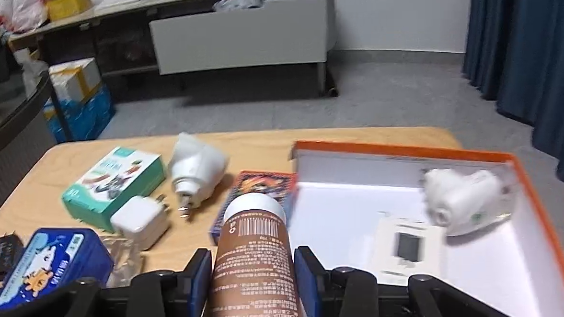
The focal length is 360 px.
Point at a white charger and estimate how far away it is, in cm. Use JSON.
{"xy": [141, 220], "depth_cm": 30.7}
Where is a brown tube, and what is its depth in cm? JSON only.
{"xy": [256, 266], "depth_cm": 12.4}
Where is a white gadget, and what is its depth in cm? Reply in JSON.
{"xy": [464, 201], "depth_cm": 25.3}
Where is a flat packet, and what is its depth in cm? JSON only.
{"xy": [407, 249], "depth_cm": 24.5}
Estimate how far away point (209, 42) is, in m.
1.185
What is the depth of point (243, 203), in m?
0.167
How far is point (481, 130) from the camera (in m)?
1.121
